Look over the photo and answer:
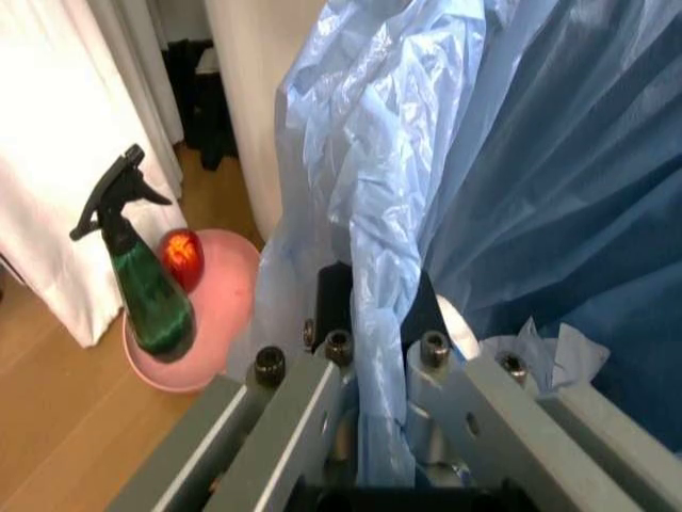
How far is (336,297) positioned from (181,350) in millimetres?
447

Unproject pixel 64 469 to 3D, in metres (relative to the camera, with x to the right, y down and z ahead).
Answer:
(-0.350, 0.201, 0.435)

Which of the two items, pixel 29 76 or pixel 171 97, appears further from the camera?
pixel 171 97

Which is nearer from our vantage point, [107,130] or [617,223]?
[617,223]

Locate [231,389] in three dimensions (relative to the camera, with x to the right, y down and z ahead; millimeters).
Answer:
(-25, 23, 81)

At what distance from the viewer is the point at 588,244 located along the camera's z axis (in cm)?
21.4

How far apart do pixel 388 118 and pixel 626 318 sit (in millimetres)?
201

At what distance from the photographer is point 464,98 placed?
0.441 ft

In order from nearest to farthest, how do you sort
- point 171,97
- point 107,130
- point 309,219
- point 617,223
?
point 309,219
point 617,223
point 107,130
point 171,97

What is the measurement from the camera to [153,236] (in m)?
0.504

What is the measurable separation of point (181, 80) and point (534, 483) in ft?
2.617

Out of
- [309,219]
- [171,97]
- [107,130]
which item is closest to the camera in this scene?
[309,219]

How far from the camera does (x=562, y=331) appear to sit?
0.798ft

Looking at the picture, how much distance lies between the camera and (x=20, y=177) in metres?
0.373

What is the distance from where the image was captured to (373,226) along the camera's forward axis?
0.100 metres

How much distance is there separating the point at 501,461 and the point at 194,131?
754 mm

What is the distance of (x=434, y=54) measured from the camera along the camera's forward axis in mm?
116

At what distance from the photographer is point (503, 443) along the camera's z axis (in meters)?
0.068

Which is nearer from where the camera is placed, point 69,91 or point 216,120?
point 69,91

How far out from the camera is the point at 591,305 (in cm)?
22.8

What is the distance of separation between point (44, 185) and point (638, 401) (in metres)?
0.564

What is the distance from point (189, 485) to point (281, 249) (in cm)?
9.8

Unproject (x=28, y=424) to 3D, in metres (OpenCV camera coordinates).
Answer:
(-0.419, 0.166, 0.460)
